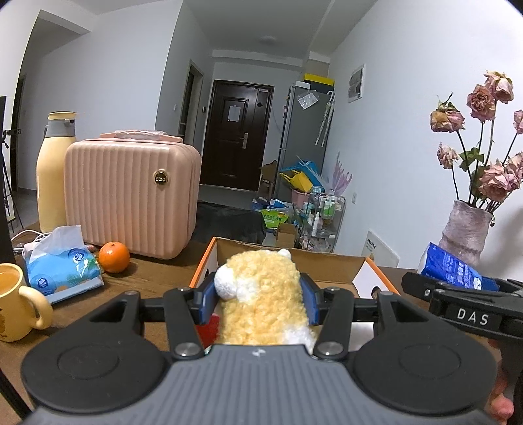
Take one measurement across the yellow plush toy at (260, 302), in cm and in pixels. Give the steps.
Actual size ~ 4.2 cm
Opposite edges: (221, 304), (302, 300)
Size in the image = sqrt((302 - 221)**2 + (304 - 300)**2) = 81 px
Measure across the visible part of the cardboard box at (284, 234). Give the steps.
Actual size ~ 18.9 cm
Opposite edges: (276, 234), (296, 236)
Size in the image = sqrt((296 - 276)**2 + (236 - 234)**2) = 20 px
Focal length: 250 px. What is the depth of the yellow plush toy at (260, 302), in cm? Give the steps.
Distance from the camera = focal length * actual size / size in the image = 250 * 4.2 / 81 = 13.0 cm
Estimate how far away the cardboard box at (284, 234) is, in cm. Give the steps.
Distance from the camera = focal length * actual size / size in the image = 250 * 18.9 / 20 = 236.2 cm
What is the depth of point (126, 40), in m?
2.024
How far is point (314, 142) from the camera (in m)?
2.895
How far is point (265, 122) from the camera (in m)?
4.487
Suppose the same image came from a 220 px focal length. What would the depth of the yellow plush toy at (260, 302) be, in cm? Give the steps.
Distance from the camera = focal length * actual size / size in the image = 220 * 4.2 / 81 = 11.4 cm
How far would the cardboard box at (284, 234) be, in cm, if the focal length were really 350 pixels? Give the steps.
Distance from the camera = focal length * actual size / size in the image = 350 * 18.9 / 20 = 330.7 cm
